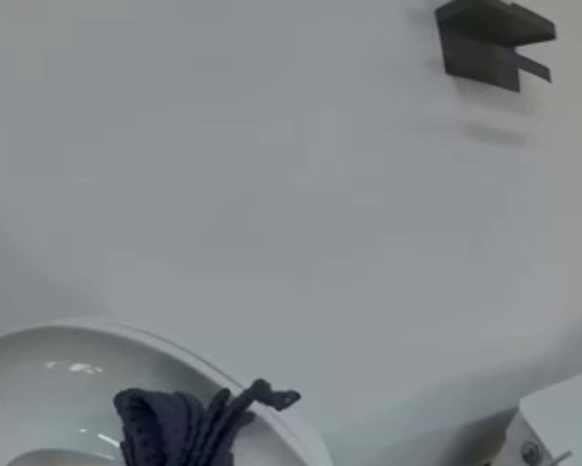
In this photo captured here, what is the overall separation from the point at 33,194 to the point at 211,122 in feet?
0.90

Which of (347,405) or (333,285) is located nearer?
(333,285)

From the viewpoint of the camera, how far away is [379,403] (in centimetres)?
55.7

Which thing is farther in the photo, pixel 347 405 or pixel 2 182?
pixel 347 405

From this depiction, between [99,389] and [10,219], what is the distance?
0.41m

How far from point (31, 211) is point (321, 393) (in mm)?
593

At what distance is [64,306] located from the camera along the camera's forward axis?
0.36 meters

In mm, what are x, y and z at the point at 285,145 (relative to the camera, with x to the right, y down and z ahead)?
(-5, -116, 418)

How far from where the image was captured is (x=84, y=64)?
0.33m

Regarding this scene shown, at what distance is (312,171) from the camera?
1.426 feet

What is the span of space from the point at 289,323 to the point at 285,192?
0.20m

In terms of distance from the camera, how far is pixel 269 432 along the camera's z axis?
127 millimetres

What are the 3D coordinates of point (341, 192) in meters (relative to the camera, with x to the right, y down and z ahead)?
(0.071, -0.057, 0.450)

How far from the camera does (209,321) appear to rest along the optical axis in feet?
1.42

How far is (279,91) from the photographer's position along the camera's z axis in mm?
405

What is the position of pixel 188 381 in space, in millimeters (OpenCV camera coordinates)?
(-45, 69, 119)

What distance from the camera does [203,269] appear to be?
1.363 ft

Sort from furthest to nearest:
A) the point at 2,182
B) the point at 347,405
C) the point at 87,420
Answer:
the point at 347,405 → the point at 2,182 → the point at 87,420

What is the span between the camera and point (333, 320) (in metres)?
0.49

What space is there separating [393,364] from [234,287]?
0.34 m

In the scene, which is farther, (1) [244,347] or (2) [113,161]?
(1) [244,347]

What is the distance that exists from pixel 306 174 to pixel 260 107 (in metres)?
0.11

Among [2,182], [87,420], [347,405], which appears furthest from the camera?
[347,405]
